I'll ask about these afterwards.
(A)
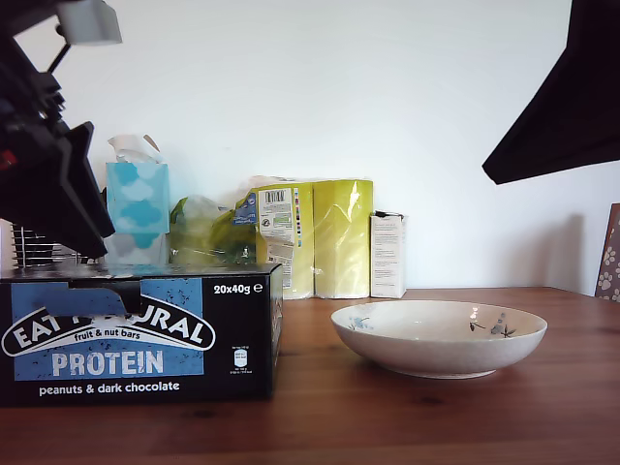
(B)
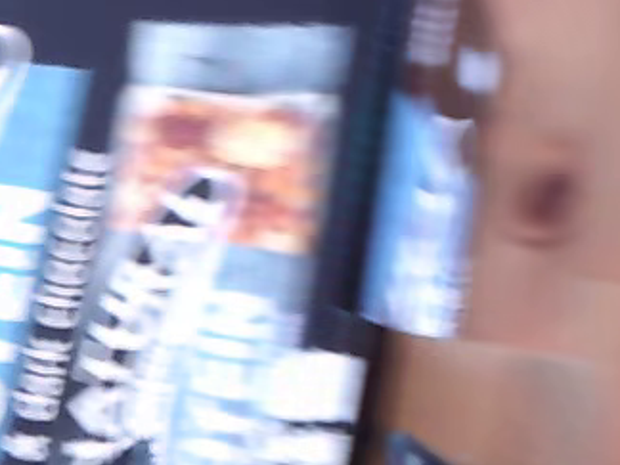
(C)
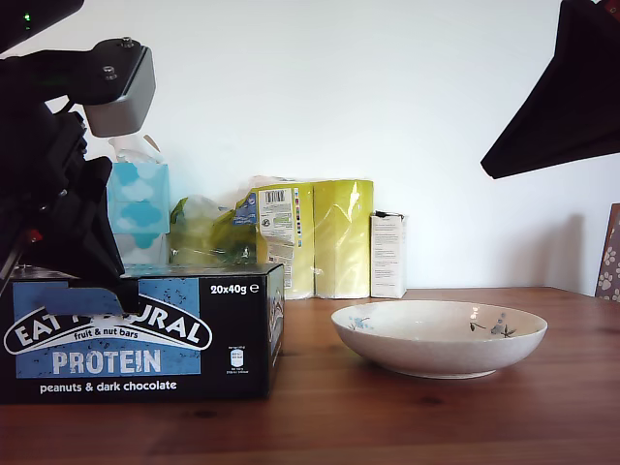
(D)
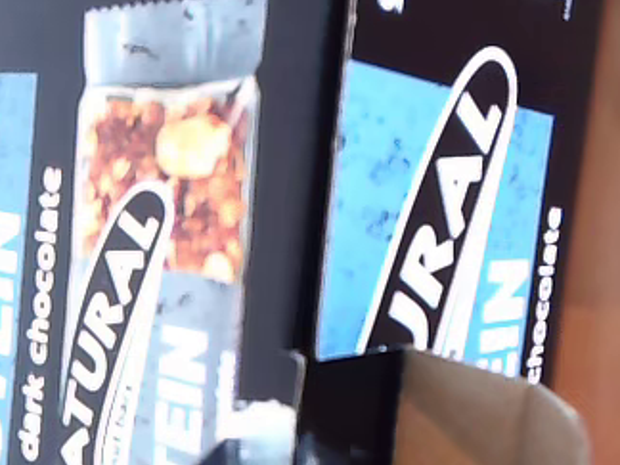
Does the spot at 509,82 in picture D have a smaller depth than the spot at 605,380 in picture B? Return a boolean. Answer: true
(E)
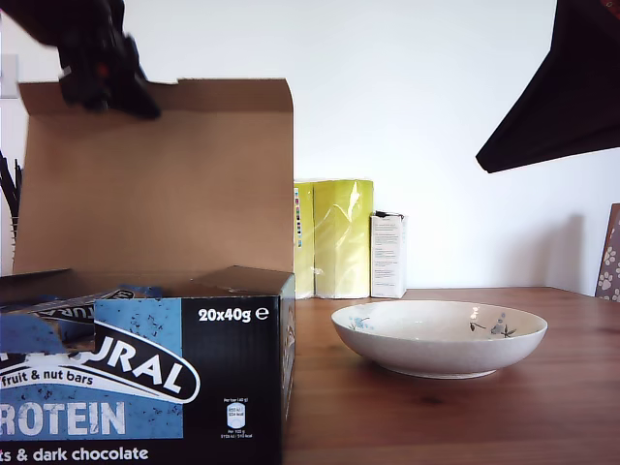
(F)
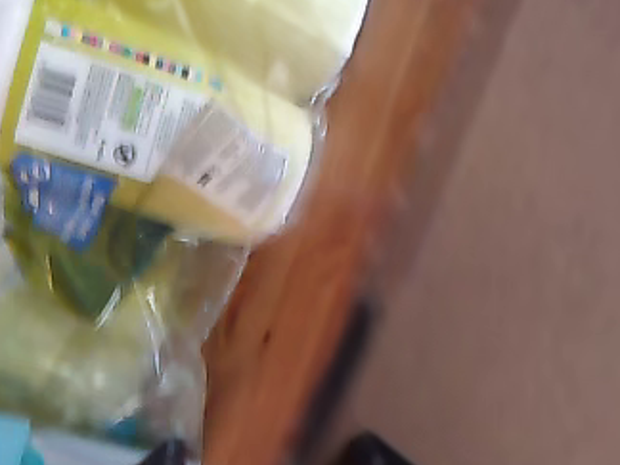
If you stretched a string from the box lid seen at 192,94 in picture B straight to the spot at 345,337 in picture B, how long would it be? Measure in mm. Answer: 57
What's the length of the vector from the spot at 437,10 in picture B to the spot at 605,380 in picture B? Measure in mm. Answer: 106
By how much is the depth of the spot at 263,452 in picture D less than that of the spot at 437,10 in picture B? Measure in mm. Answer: 56
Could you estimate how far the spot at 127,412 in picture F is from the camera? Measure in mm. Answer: 563
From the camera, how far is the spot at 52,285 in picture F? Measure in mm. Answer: 525
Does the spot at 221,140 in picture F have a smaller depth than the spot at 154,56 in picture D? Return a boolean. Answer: false
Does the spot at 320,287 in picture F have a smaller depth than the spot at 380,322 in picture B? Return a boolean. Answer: false
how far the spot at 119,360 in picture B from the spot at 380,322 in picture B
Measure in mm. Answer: 50
